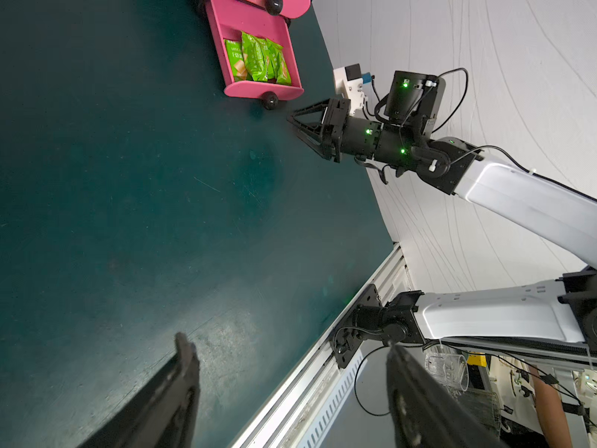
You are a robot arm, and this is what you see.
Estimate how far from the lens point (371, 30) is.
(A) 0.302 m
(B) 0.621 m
(B)
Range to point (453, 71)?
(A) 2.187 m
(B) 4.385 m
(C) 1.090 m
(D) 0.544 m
(D)
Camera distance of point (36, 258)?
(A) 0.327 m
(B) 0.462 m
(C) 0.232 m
(C)
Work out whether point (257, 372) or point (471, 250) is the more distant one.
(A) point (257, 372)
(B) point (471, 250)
(B)
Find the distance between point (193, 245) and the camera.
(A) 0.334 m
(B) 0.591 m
(A)
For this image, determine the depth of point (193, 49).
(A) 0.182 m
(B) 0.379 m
(B)
